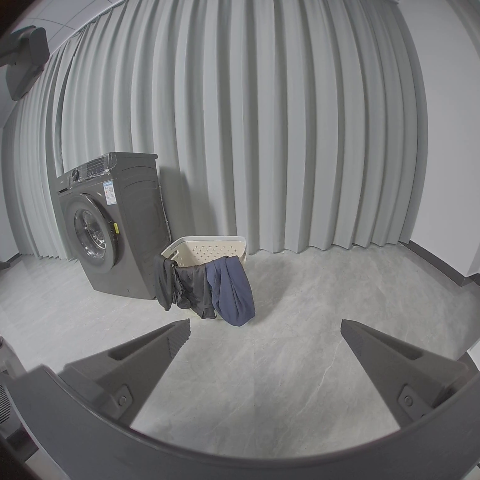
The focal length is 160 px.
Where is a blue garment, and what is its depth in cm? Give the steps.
Pixel: (227, 279)
Opposite edges: (211, 296), (250, 286)
Size in pixels = √((250 - 211)² + (296 - 286)²) = 40 px
Actual size ≈ 15.6 cm
Depth = focal length · actual size / size in pixels = 160 · 15.6 / 40 = 62.4 cm
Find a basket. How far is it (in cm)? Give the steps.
Pixel: (189, 250)
Opposite edges: (162, 251), (246, 250)
Size in pixels = √((246 - 162)² + (251 - 250)²) = 84 px
Actual size ≈ 41.2 cm
Depth = focal length · actual size / size in pixels = 160 · 41.2 / 84 = 78.5 cm
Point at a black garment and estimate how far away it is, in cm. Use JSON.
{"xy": [181, 285], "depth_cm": 61.8}
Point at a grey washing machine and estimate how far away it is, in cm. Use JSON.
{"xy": [116, 215], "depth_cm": 61.4}
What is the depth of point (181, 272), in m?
0.617
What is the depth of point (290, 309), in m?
0.811
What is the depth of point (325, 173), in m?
1.125
